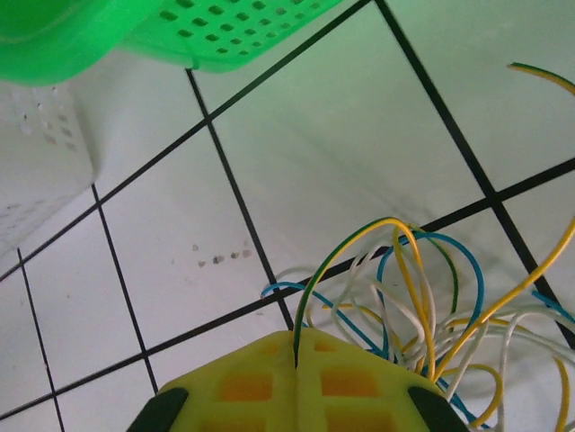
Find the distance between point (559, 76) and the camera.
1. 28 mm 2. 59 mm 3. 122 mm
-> 3
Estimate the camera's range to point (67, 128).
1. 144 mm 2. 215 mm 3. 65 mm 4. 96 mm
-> 2
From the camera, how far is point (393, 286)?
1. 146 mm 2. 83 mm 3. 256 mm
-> 1
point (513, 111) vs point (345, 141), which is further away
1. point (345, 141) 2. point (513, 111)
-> 1
